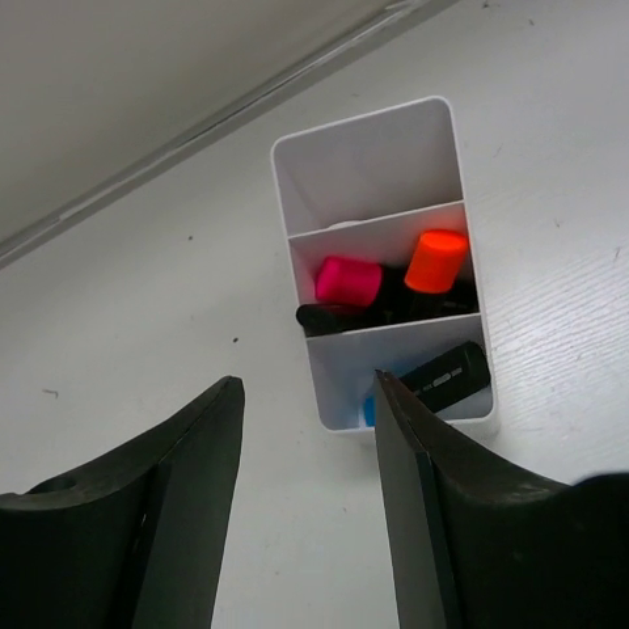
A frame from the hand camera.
How far is it, along the gripper's heading, from the fingertips to the white plastic organiser seen at 366,182 (cm)?
Answer:
About 17.3 cm.
How far laterally do the gripper fingers have to travel to be aligned with the white plastic organiser seen at 366,182 (cm)?
Answer:
Right 2.9 cm.
